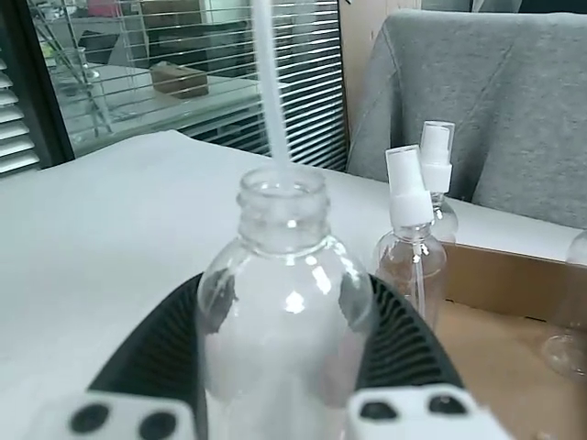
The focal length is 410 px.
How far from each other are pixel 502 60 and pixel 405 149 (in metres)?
0.27

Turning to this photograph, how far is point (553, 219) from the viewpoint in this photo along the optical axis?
17.10 inches

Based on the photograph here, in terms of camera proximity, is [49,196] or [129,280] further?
[49,196]

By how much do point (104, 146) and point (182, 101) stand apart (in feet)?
0.64

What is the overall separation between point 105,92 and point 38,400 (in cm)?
62.5

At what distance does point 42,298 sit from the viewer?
0.36 m

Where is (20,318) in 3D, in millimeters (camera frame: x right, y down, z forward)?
(-233, 81, 340)

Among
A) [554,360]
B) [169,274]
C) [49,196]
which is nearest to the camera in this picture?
[554,360]

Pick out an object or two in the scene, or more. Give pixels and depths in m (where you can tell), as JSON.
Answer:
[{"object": "cardboard box", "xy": [500, 276], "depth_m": 0.306}, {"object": "thin dip tube", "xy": [271, 82]}, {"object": "clear bottle", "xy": [285, 340]}]

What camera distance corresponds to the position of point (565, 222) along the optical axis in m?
0.43

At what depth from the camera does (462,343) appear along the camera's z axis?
0.30 meters

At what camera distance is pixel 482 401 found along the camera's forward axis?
0.834 ft

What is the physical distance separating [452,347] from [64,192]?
0.53m

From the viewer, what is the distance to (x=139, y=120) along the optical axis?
81.6cm

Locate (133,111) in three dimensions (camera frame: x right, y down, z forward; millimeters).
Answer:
(-328, -210, 799)

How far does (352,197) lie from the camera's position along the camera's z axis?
1.703 feet

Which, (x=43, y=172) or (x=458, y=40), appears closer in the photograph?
(x=458, y=40)

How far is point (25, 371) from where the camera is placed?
0.29m
